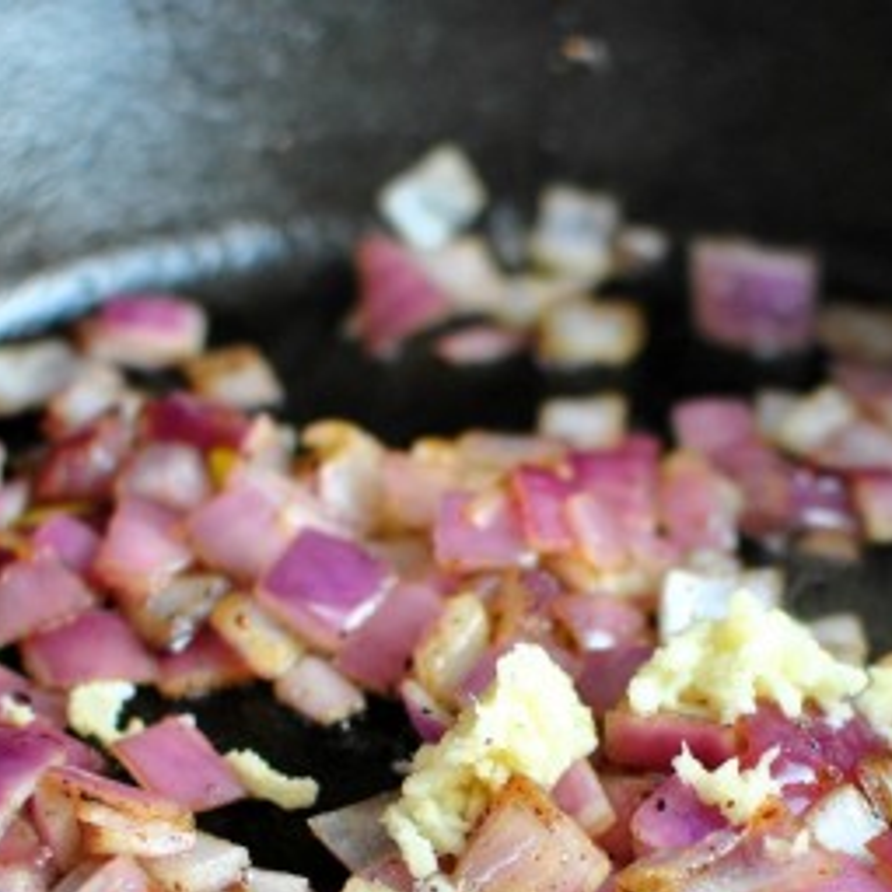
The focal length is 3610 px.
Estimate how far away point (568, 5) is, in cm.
54.5
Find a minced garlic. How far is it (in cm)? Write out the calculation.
Pixel: (743, 669)
Edges: (638, 669), (862, 669)
Apparent size = 862 − 638 = 224 px
True size ≈ 2.8 cm
Distance from the camera = focal length × true size ÷ apparent size = 3610 × 2.8 ÷ 224 = 45.1 cm
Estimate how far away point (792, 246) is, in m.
0.561
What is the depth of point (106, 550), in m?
0.480
